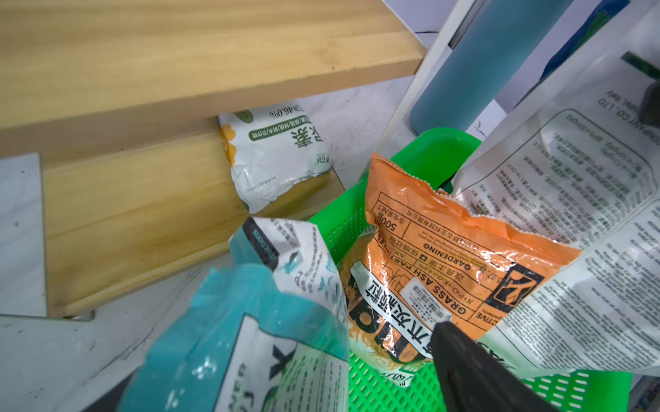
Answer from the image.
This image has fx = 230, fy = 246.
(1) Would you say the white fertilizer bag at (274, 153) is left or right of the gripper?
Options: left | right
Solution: left
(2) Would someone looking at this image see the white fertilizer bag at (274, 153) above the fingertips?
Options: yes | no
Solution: yes
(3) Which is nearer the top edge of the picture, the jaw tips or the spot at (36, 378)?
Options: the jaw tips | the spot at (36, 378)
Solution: the jaw tips
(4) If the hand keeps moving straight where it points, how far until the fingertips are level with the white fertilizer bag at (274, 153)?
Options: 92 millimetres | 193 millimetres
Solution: 193 millimetres
